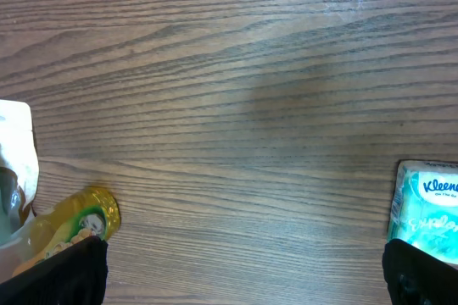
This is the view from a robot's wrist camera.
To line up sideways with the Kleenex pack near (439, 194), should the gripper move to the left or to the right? right
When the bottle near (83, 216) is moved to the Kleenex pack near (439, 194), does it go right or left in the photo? right
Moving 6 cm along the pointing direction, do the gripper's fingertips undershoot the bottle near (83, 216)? yes
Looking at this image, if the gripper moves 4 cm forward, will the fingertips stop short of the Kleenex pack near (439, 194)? yes
